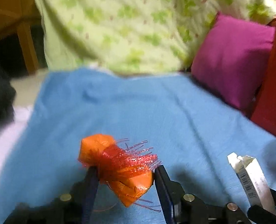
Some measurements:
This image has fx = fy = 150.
Query: i need the depth for the point at (x=198, y=150)
Give it in centimeters.
Result: 31.4 centimetres
Query: i need the depth for the blue fabric-covered bed near (x=125, y=108)
Give it in centimeters.
Result: 47.1 centimetres
Query: i need the depth for the point at (x=147, y=108)
Give it in centimeters.
Result: 46.5 centimetres
